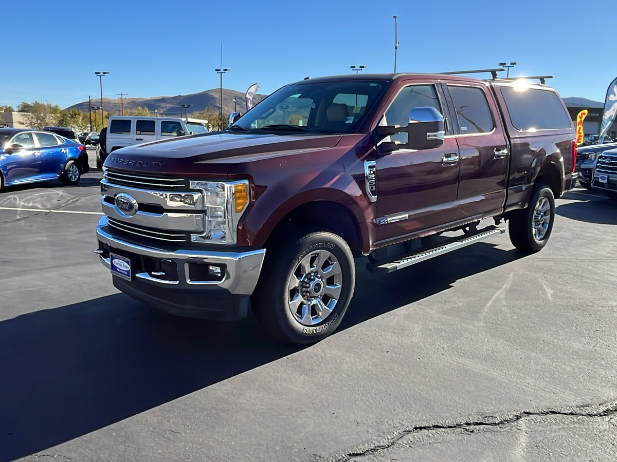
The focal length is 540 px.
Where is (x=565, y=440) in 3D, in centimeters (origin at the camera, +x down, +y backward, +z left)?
(108, -278, -132)

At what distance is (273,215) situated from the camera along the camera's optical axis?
11.9ft

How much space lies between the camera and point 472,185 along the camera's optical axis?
536cm

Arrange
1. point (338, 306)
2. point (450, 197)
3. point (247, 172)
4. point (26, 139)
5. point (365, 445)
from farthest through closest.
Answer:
point (26, 139), point (450, 197), point (338, 306), point (247, 172), point (365, 445)

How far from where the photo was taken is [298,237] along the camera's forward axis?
12.3 feet

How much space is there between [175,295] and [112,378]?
65 centimetres

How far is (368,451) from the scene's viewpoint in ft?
8.86

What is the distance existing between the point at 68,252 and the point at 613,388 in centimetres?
598

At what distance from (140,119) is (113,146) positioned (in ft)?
4.22

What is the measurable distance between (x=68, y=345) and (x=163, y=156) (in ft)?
5.15

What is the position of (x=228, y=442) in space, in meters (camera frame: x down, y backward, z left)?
(1.08, -2.78, 0.41)

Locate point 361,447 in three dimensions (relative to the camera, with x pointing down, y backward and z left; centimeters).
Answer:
(109, -273, -27)

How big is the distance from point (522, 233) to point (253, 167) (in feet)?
14.1

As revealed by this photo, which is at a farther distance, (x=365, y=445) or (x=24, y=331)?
(x=24, y=331)

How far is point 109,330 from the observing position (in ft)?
13.8

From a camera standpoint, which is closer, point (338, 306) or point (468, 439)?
point (468, 439)

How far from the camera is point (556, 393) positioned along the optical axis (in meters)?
3.27

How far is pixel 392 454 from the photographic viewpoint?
106 inches

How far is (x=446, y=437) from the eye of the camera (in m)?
2.82

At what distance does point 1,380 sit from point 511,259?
17.8ft

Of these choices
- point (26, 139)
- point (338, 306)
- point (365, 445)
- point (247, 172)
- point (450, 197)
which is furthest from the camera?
point (26, 139)

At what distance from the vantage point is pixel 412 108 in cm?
488

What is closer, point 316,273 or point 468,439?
point 468,439
